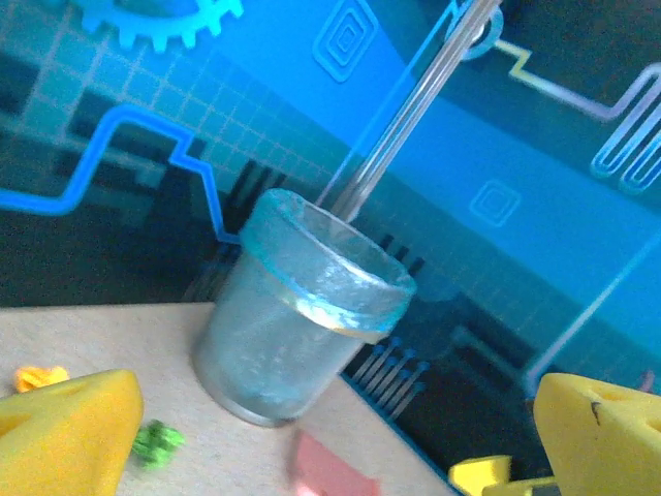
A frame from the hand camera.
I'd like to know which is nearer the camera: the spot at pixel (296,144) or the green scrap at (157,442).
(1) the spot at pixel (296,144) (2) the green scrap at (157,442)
(2) the green scrap at (157,442)

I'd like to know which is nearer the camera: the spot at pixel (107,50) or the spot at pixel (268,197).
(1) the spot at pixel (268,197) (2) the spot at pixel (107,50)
(2) the spot at pixel (107,50)

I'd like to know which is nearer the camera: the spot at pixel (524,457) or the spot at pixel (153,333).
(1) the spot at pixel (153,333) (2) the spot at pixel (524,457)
(1) the spot at pixel (153,333)

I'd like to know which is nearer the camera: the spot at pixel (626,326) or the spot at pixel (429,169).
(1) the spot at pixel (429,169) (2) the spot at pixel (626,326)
(2) the spot at pixel (626,326)

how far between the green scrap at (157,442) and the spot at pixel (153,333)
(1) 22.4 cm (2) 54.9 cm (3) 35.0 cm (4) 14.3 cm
(1) 22.4 cm

